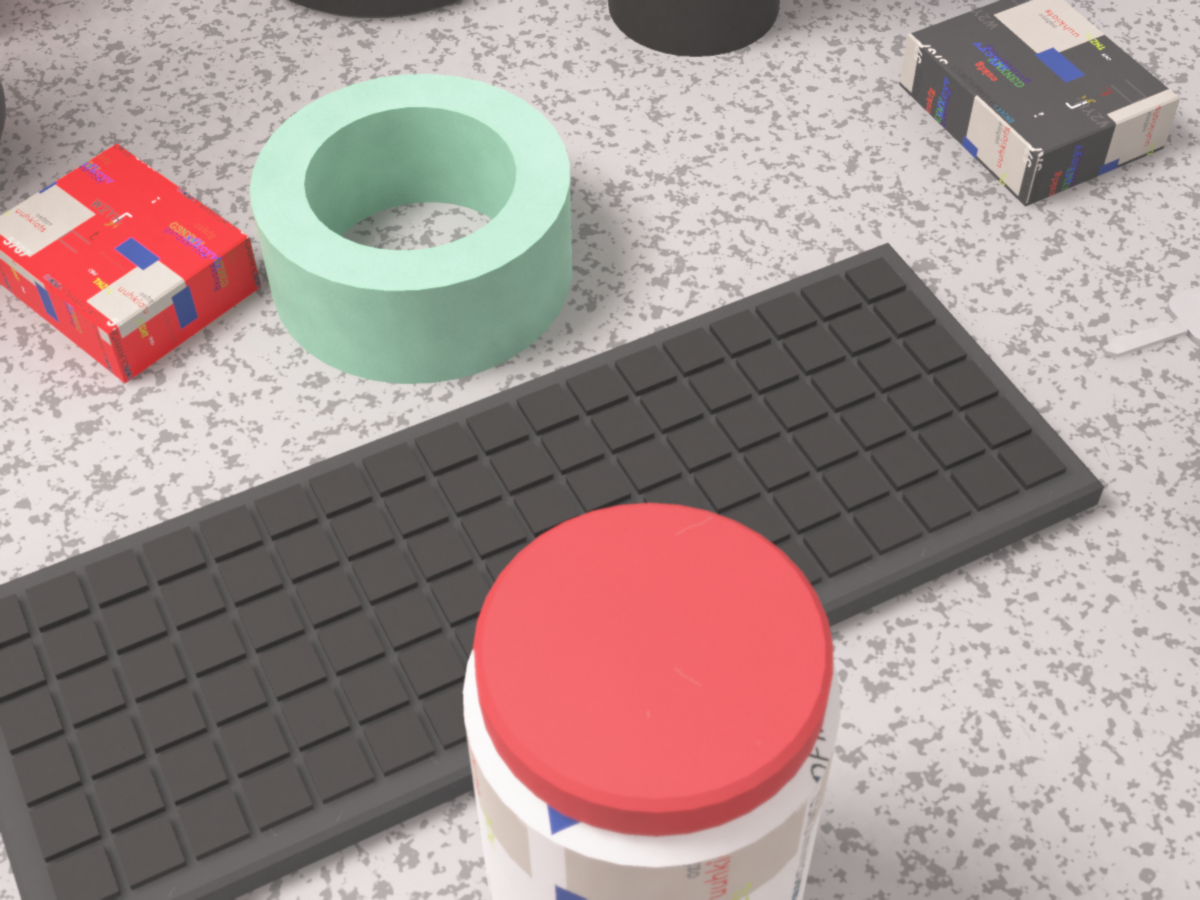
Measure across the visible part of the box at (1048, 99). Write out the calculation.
True size ≈ 9.1 cm
Opposite edges: (960, 15), (1118, 167)
Apparent size = √((1118 − 960)² + (167 − 15)²) = 219 px
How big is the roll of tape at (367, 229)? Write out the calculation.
True size ≈ 10.9 cm
Opposite edges: (258, 233), (570, 224)
Apparent size = √((570 − 258)² + (233 − 224)²) = 312 px
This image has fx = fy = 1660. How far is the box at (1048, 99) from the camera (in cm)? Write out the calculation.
Distance = focal length × true size ÷ apparent size = 1660 × 9.1 ÷ 219 = 69.0 cm
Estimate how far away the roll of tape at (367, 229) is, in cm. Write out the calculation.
Distance = focal length × true size ÷ apparent size = 1660 × 10.9 ÷ 312 = 58.0 cm
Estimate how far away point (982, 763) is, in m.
0.501
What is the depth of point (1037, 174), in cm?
63.9
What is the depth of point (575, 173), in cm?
66.6
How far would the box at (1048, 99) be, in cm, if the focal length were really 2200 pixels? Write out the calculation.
Distance = focal length × true size ÷ apparent size = 2200 × 9.1 ÷ 219 = 91.4 cm
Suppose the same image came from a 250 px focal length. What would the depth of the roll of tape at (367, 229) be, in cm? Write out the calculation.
Distance = focal length × true size ÷ apparent size = 250 × 10.9 ÷ 312 = 8.7 cm
